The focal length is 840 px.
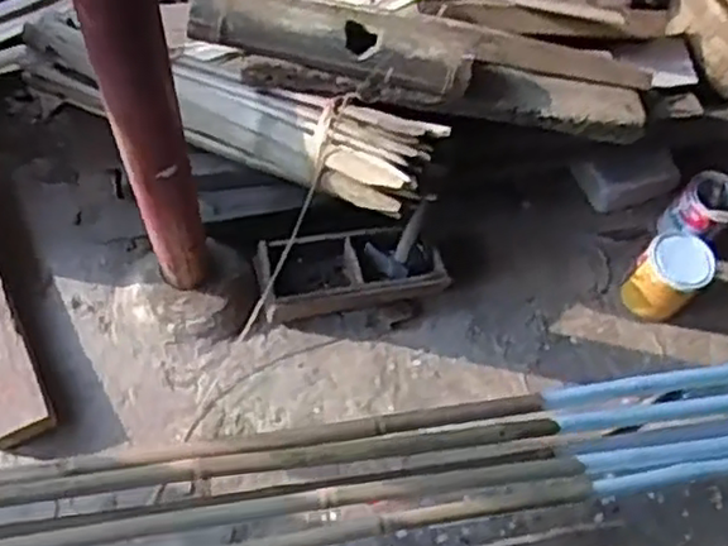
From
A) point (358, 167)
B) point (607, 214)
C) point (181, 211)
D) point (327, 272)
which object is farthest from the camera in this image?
point (607, 214)

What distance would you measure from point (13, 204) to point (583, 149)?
98.5 centimetres

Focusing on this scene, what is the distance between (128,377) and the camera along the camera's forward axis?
4.223ft

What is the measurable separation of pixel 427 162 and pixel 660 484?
23.60 inches

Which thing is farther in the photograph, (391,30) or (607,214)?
(607,214)

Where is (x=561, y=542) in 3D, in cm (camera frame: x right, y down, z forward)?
(29.6, 40.5, 126.2)

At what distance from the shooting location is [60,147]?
1424 millimetres

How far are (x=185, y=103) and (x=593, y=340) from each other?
0.77 metres

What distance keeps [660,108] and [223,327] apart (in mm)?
833

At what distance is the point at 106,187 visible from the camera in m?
1.35

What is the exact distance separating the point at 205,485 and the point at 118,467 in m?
0.21

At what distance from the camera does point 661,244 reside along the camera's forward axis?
1.35 metres

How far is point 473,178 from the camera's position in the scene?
4.761ft

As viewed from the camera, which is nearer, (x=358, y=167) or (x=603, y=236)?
(x=358, y=167)

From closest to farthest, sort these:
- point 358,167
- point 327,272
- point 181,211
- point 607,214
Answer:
point 181,211, point 358,167, point 327,272, point 607,214

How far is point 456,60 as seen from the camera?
1226 millimetres

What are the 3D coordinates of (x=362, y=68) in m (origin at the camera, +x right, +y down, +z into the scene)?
(-0.003, -0.292, 1.196)

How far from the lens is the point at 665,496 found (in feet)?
4.27

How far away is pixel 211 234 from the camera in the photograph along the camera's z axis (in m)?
1.35

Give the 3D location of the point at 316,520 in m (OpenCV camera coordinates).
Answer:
(-0.070, 0.367, 1.241)

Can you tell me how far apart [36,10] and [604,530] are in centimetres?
119.6

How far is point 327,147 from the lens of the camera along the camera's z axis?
1.22 metres

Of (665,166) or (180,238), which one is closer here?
(180,238)
